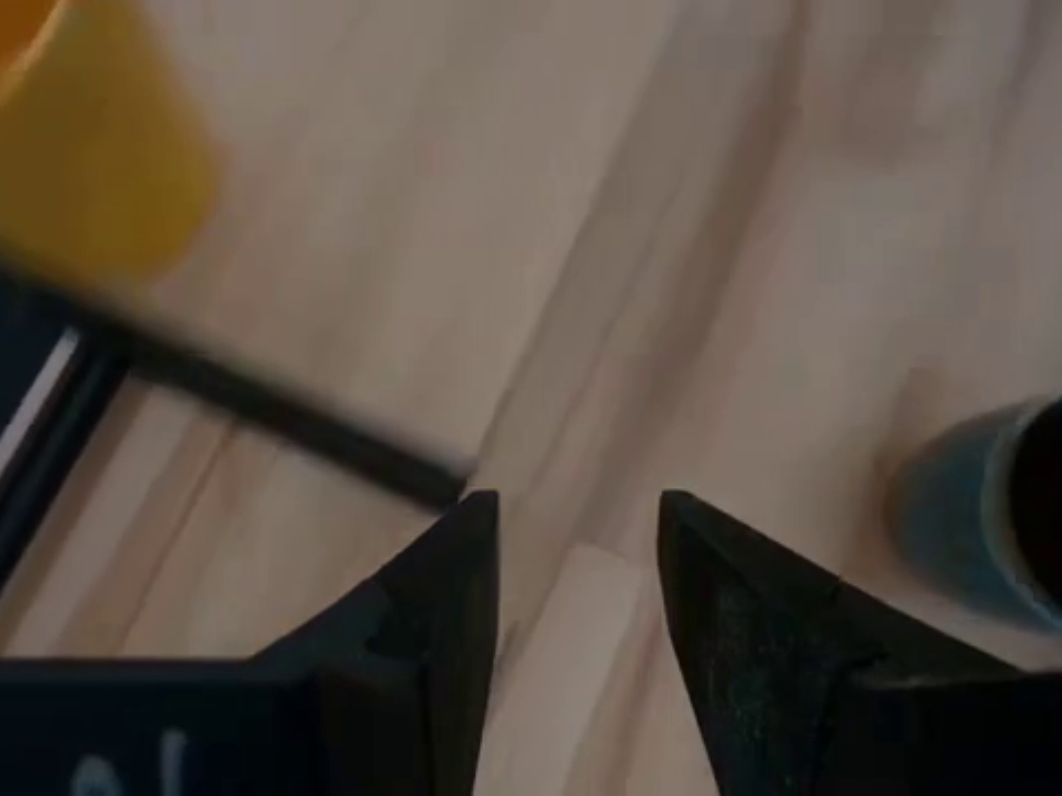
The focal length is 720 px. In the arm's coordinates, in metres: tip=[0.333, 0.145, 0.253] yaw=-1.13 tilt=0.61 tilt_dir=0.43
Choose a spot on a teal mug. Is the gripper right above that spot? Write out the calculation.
Teal mug: at (1058, 511)
Spot straight below the gripper: (543, 576)
Error right in the picture: about 0.249 m
Error up in the picture: about 0.027 m
Picture right, in the arm's axes = (cos(yaw), sin(yaw)) = (cos(-1.13), sin(-1.13)) = (0.427, -0.904)
Picture up, in the arm's axes = (-sin(yaw), cos(yaw)) = (0.904, 0.427)
Move = error right * picture right + error up * picture up = 0.249 * (0.427, -0.904) + 0.027 * (0.904, 0.427) = (0.131, -0.214) m
New position = tip + move = (0.333, 0.145) + (0.131, -0.214) = (0.464, -0.069) m
Distance to move = sqrt(0.131^2 + (-0.214)^2) = 0.251 m
Lined up (within 0.02 m)? 0.251 >= 0.02, so no
